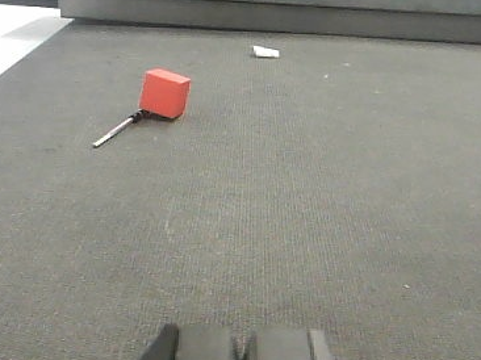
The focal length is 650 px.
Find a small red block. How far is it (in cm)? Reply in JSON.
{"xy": [166, 90], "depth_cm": 59.6}
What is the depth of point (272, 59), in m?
0.846
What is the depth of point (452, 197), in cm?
48.9
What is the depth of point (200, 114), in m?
0.633
